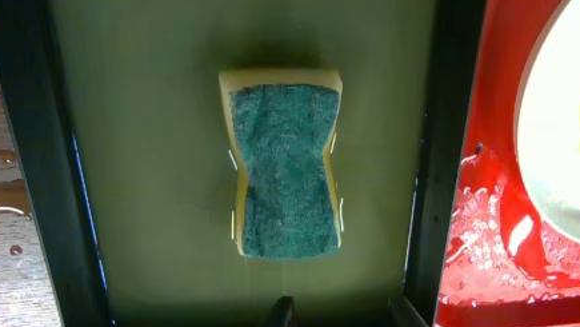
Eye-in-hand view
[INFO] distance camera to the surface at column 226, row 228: 24.6 cm
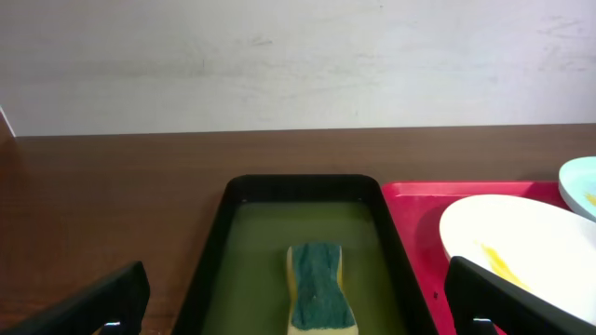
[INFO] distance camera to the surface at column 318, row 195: 39.9 cm
